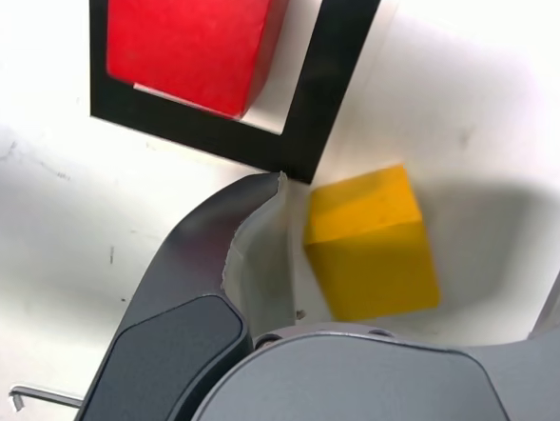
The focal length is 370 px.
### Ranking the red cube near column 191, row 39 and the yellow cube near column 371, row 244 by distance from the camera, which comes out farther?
The yellow cube.

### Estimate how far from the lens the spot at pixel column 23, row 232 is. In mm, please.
Approximately 197 mm.

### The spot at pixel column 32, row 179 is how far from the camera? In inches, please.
Approximately 7.0 in.

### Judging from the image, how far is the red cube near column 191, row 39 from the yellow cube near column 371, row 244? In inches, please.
Approximately 3.2 in.

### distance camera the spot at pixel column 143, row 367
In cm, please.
Approximately 6.5 cm.

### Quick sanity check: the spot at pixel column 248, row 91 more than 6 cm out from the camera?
Yes.

